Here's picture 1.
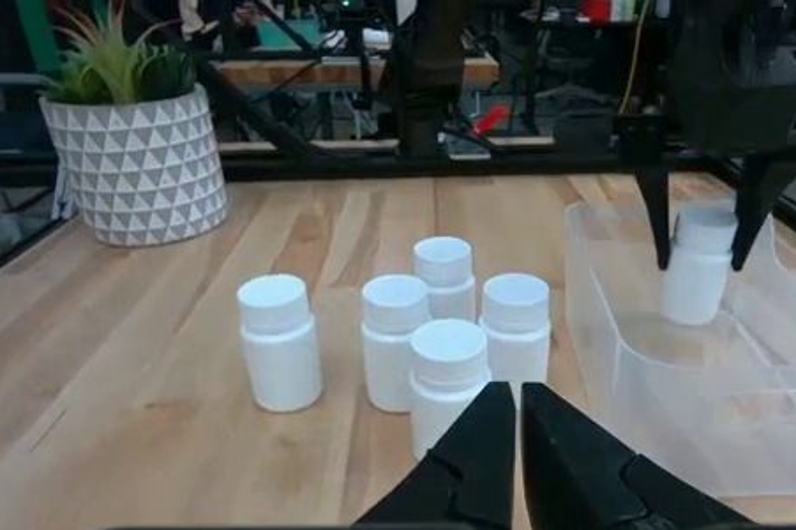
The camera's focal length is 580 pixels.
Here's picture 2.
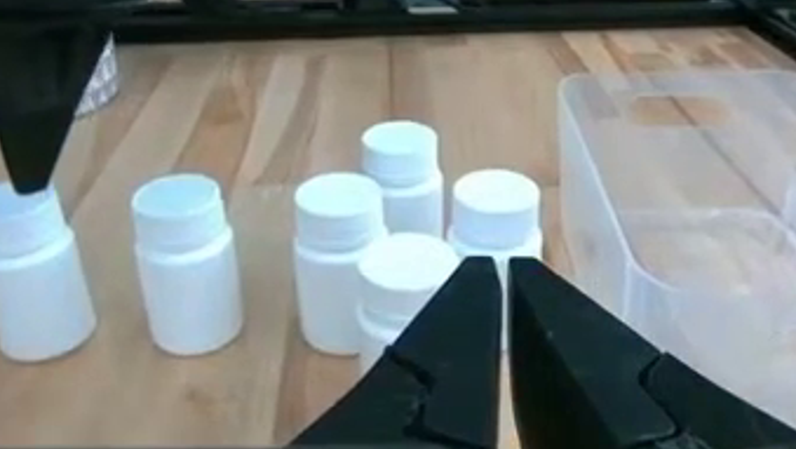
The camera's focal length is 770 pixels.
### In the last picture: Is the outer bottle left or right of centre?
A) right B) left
B

